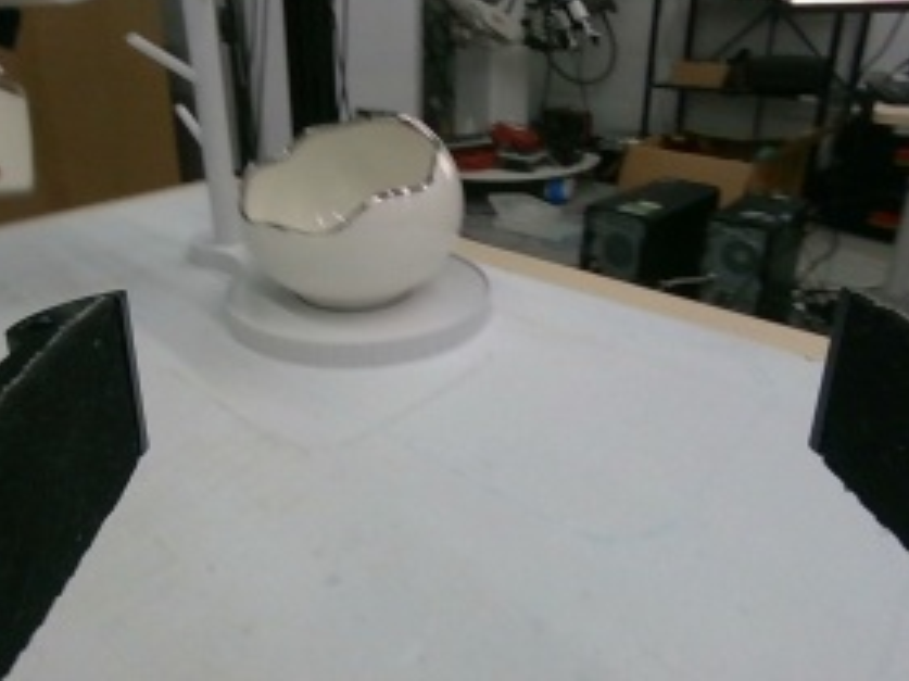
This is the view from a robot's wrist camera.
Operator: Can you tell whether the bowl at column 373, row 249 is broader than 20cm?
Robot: no
